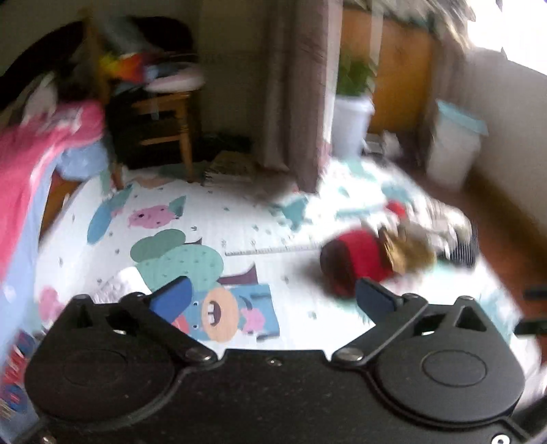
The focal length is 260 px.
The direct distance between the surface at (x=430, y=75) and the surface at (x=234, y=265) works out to 1.9 m.
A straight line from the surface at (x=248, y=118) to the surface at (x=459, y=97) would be 1.5 m long.
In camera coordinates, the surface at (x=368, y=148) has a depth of 1.5 m.
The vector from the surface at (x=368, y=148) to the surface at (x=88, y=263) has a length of 1.6 m.
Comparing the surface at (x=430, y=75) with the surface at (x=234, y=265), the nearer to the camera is the surface at (x=234, y=265).
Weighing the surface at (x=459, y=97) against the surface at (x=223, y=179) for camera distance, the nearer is the surface at (x=223, y=179).
